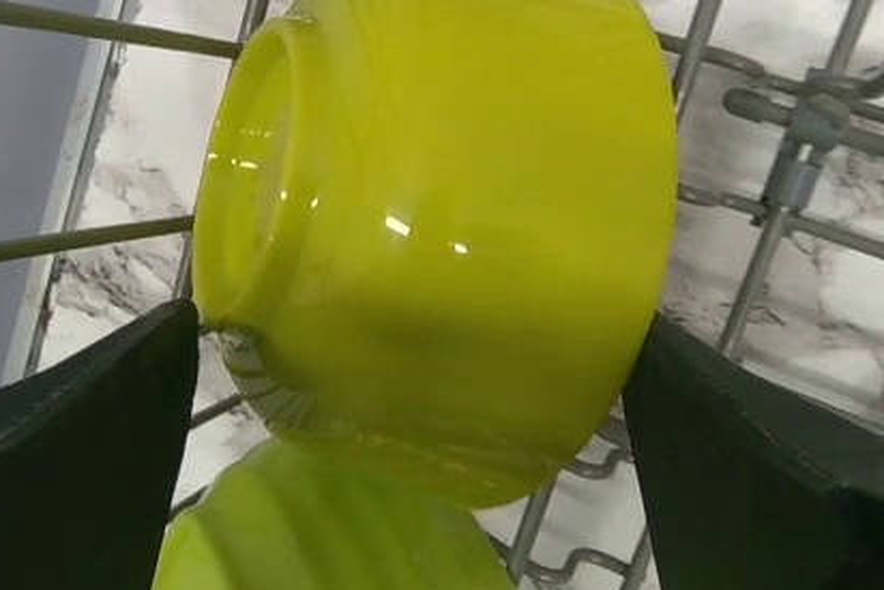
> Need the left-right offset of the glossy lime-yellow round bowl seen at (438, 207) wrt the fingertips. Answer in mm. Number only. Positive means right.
6
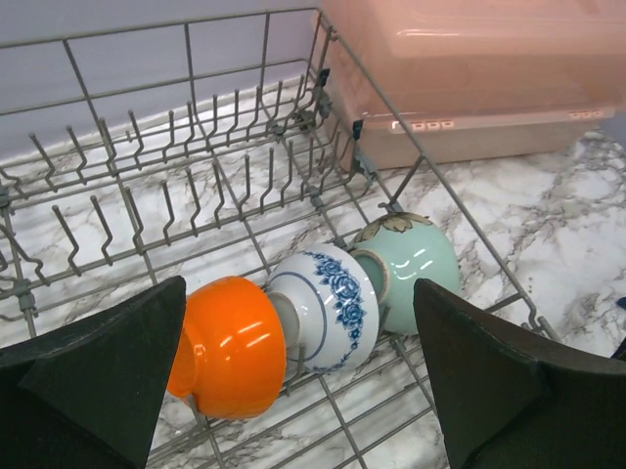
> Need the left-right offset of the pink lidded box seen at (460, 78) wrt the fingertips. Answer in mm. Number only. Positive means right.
161
